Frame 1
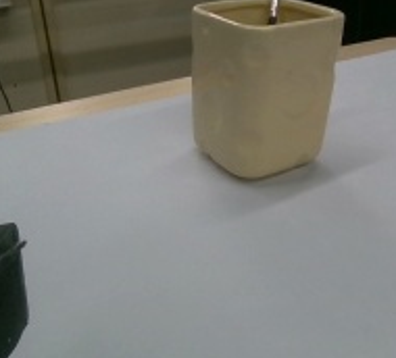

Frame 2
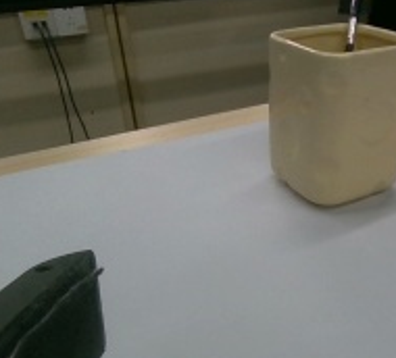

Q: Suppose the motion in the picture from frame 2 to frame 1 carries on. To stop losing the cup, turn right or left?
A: Left.
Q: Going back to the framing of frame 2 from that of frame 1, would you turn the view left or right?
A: Left.
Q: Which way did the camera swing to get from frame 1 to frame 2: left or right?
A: Left.
